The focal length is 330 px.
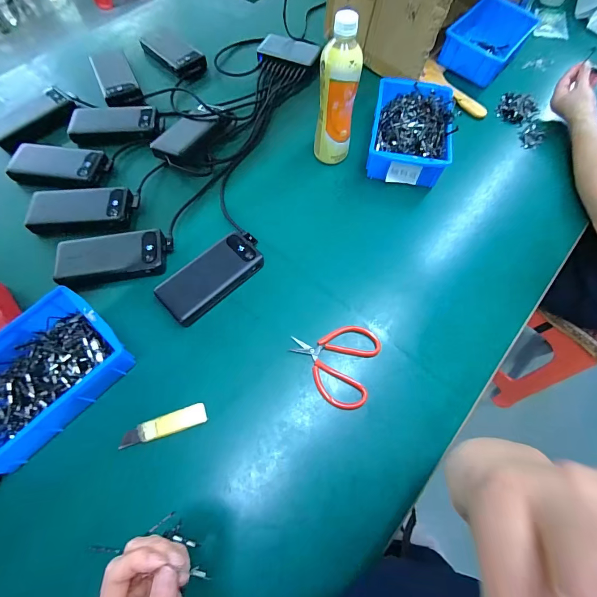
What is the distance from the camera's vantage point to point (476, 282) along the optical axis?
54.1 centimetres

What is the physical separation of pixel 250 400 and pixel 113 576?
0.790 ft

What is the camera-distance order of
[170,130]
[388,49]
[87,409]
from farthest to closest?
[388,49]
[170,130]
[87,409]

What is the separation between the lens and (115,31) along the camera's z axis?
0.780 m

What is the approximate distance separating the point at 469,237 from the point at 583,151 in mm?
251

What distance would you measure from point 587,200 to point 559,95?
25.5 cm

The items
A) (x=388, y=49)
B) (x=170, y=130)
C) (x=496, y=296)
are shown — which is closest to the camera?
(x=496, y=296)

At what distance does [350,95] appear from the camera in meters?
0.505

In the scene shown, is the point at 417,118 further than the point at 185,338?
Yes

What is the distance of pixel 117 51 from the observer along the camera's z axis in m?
0.742

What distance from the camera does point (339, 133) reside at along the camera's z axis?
0.557 metres

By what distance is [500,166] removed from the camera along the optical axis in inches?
25.23

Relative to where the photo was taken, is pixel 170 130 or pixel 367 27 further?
pixel 367 27

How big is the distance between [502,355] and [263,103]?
627mm

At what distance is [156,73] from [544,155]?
81.2cm

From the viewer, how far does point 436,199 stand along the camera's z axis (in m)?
0.602

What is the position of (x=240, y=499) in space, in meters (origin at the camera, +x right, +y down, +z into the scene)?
(-0.072, 0.249, 0.410)

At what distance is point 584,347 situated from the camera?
0.805 m

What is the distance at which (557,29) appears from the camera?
2.717 feet

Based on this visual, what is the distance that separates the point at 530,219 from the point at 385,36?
461 millimetres

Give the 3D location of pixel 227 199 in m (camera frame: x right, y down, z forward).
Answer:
(-0.124, -0.173, 0.577)

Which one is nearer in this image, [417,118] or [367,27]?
[417,118]

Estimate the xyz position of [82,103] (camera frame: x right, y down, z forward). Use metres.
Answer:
(-0.431, -0.389, 0.660)
